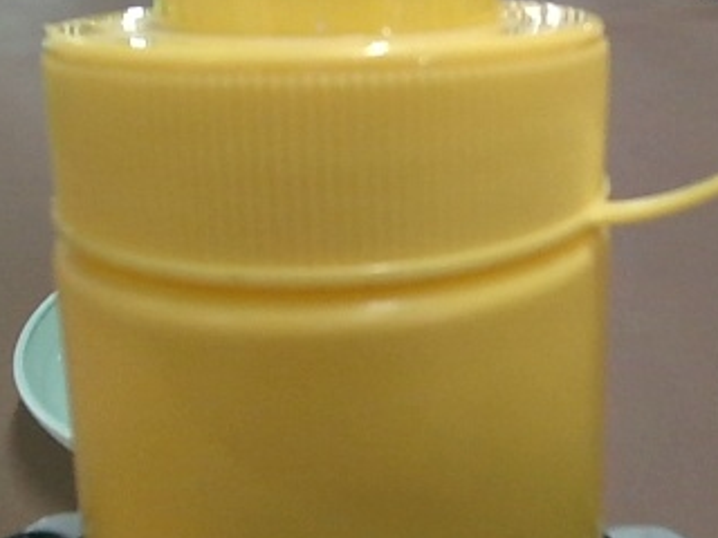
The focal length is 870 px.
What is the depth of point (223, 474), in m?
0.076
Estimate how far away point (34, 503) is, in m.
0.266
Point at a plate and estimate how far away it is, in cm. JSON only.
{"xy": [43, 386], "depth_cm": 29.4}
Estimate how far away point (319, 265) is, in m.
0.070
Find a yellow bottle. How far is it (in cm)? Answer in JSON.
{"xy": [330, 256], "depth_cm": 7.0}
